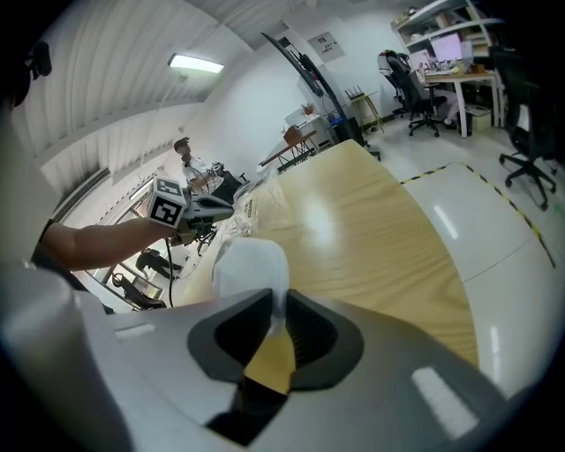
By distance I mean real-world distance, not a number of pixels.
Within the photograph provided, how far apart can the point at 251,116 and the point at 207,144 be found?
4.909 feet

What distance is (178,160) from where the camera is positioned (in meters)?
3.57

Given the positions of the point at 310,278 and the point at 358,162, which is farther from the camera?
the point at 358,162

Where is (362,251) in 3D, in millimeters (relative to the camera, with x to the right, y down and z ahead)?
(97, 33, 144)

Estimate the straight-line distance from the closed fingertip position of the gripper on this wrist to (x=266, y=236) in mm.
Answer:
195

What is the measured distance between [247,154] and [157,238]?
3.54 meters

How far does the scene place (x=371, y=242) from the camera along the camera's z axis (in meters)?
0.14

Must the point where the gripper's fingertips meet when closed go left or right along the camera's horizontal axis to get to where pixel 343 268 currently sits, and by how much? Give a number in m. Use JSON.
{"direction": "right", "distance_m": 0.081}

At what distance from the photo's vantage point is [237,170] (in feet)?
11.68

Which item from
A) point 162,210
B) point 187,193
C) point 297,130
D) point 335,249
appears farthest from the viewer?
point 297,130

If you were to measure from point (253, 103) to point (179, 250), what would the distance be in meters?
4.45

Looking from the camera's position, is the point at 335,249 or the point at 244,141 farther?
the point at 244,141

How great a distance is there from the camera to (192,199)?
0.924 feet

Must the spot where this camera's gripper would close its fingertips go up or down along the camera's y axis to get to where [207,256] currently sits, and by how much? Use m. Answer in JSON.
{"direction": "down", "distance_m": 0.062}

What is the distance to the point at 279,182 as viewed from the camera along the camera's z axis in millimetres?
504

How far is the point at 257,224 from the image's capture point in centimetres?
36.1

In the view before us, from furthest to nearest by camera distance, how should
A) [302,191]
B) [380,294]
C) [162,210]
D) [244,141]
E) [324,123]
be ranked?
1. [244,141]
2. [324,123]
3. [302,191]
4. [162,210]
5. [380,294]

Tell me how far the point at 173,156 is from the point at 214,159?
70.67 inches

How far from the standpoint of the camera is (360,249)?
14.7 centimetres

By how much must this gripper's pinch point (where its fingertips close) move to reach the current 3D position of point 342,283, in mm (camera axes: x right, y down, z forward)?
(75, 14, 27)

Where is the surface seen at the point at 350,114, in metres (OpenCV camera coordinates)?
(1.339, -2.112, 1.964)

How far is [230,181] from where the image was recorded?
2.95 m

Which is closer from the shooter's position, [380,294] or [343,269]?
[380,294]

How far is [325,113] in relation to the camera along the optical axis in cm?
189.1

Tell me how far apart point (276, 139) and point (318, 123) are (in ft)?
3.50

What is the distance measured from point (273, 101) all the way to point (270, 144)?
0.98m

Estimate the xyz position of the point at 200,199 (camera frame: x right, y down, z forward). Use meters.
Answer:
(-0.204, -0.061, 0.306)
